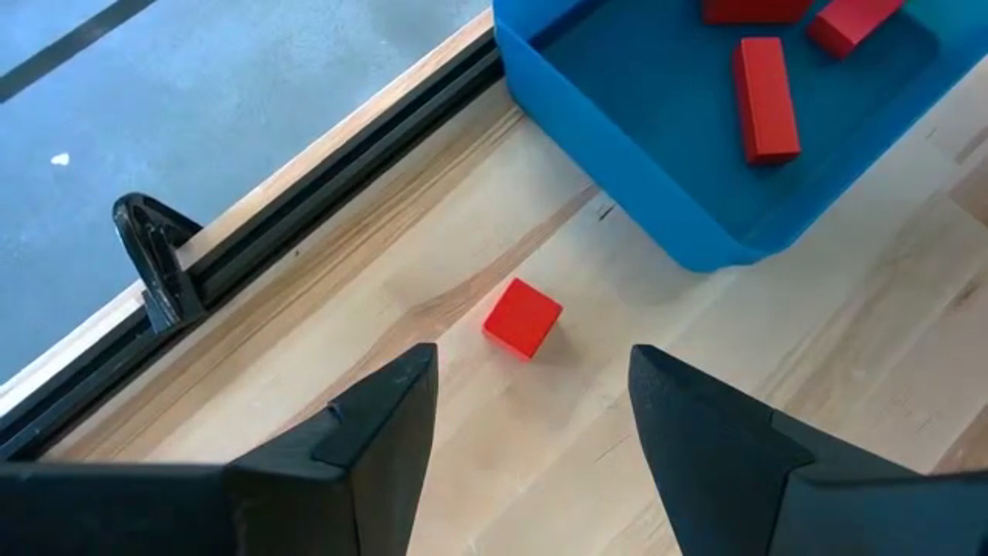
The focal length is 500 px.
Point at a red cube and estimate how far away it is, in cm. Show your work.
Pixel: (522, 317)
Edge pixels: (504, 347), (539, 292)
Size in the image = sqrt((539 - 504)^2 + (347 - 292)^2) = 65 px
True size: about 3.1 cm
Distance from the camera = focal length * true size / size in the image = 500 * 3.1 / 65 = 23.8 cm
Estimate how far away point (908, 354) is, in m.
0.265
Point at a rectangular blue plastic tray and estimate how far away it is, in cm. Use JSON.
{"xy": [615, 62], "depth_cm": 30.9}
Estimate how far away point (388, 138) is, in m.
0.285
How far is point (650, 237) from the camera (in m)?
0.282
